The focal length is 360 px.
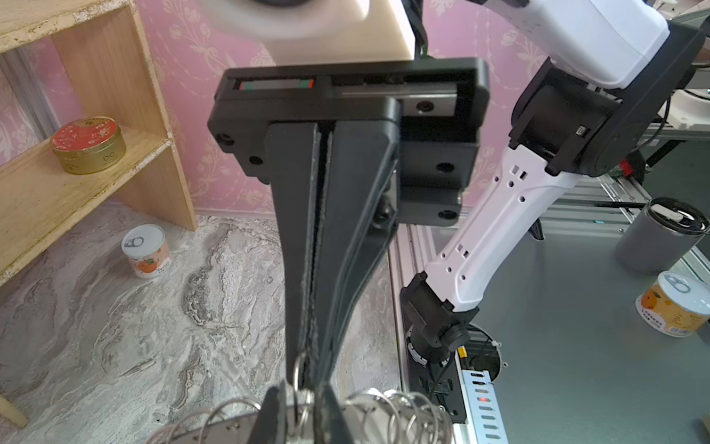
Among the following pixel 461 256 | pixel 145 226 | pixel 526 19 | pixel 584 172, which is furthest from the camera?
pixel 145 226

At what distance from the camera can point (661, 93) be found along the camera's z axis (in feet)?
1.106

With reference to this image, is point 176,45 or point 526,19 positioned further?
point 176,45

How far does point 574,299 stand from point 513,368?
19.0cm

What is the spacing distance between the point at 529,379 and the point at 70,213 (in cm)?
69.1

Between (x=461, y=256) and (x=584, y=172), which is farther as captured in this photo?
(x=461, y=256)

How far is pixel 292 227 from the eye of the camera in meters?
0.115

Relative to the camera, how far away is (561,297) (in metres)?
0.698

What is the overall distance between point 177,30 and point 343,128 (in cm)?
60.9

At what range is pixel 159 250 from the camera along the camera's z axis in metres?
0.608

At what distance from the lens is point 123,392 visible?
1.634 ft

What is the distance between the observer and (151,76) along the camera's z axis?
494mm

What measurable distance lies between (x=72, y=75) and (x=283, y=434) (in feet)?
2.329

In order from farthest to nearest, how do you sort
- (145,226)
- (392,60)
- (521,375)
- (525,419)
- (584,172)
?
(145,226), (521,375), (525,419), (584,172), (392,60)

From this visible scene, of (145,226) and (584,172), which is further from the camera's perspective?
(145,226)

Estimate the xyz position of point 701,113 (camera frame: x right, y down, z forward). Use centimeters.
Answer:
(89.7, -27.4, 108.4)

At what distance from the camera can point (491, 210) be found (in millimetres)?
443

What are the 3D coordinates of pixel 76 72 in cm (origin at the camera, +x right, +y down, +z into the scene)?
(-47.2, -23.7, 52.9)

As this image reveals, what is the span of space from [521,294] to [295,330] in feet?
2.169

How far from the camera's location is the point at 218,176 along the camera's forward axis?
0.770m

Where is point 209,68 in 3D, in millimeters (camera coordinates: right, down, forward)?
(-268, -264, 609)

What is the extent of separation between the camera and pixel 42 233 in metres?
0.406

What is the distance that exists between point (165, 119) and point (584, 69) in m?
0.550
